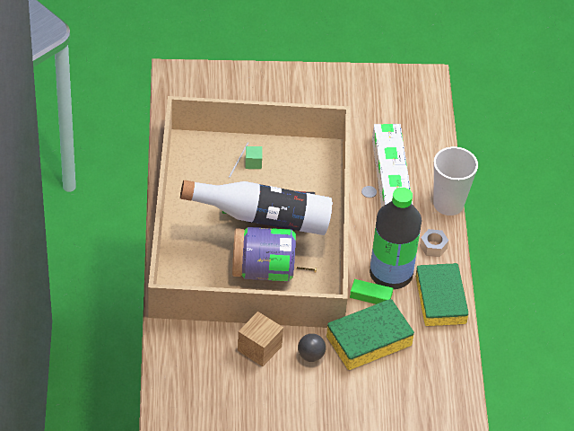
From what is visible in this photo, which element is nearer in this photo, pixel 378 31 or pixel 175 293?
pixel 175 293

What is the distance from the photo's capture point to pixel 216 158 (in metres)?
3.095

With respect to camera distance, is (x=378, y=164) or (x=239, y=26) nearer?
(x=378, y=164)

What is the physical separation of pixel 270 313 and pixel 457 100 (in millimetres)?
1539

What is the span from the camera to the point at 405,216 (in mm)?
2831

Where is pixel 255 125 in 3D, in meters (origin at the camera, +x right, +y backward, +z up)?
(-0.053, -3.118, 0.150)

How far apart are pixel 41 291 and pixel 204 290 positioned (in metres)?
0.781

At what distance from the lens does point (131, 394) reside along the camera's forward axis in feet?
12.182

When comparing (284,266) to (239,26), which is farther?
(239,26)

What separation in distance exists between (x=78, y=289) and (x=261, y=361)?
1127 millimetres

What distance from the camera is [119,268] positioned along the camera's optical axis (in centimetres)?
391.9

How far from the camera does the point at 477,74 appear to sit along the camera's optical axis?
4.343m

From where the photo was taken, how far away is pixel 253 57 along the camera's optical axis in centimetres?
434.2

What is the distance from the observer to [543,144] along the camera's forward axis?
4209mm

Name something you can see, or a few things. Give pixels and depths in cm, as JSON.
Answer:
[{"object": "bottle", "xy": [395, 241], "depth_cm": 284.9}, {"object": "block", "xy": [260, 338], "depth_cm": 280.3}]

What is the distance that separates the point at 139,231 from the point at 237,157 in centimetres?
92.6

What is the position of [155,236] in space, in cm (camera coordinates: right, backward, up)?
(-20.2, -288.7, -3.2)

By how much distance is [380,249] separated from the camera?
113.38 inches
